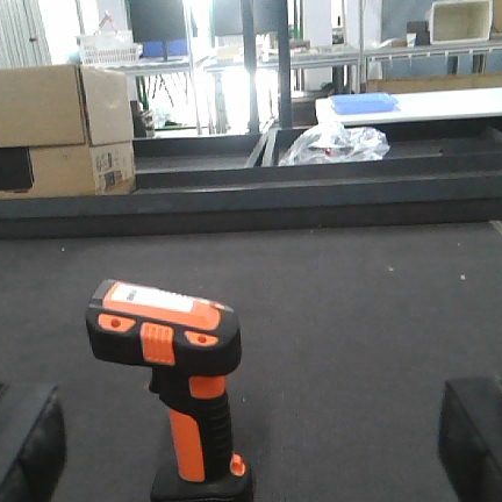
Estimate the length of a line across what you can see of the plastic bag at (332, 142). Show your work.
Physical size ≈ 27.4 cm
Edge pixels: (292, 145), (384, 139)
Size in the image = sqrt((384 - 292)^2 + (145 - 139)^2) = 92 px
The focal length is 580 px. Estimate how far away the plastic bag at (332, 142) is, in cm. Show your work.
Distance = focal length * physical size / size in the image = 580 * 27.4 / 92 = 172.7 cm
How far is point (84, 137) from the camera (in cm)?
100.8
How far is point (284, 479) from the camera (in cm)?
47.6
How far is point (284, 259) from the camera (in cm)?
88.6
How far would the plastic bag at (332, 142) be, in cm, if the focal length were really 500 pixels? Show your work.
Distance = focal length * physical size / size in the image = 500 * 27.4 / 92 = 148.9 cm
